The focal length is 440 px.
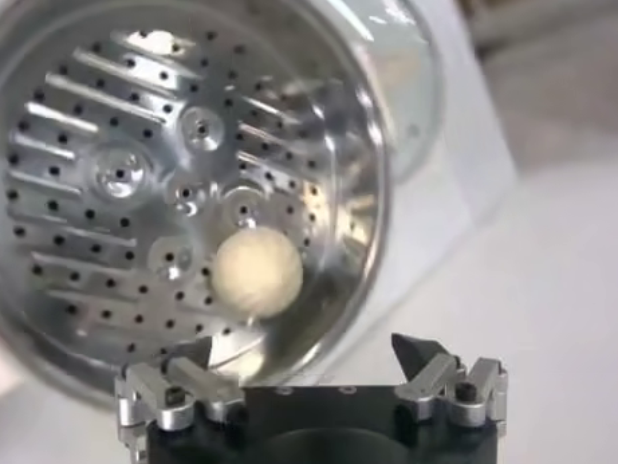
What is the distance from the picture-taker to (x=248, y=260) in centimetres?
32.1

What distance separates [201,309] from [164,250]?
0.06 metres

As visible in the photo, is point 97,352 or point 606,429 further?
point 606,429

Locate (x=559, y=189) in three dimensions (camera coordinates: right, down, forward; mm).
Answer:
(386, -65, 701)

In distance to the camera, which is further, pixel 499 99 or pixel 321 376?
pixel 499 99

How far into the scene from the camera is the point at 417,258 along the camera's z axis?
0.67m

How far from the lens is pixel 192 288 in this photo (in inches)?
13.70

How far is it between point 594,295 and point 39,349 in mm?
531

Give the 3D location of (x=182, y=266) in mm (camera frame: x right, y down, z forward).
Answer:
(-100, 27, 343)

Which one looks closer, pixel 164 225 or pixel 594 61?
pixel 164 225

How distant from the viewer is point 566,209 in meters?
0.65

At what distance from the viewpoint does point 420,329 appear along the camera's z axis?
582mm

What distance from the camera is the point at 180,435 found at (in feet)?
0.44

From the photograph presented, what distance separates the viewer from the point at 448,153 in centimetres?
69.1

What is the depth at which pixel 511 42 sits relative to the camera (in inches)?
50.37

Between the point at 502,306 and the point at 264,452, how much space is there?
486mm

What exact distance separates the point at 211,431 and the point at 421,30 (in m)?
0.66
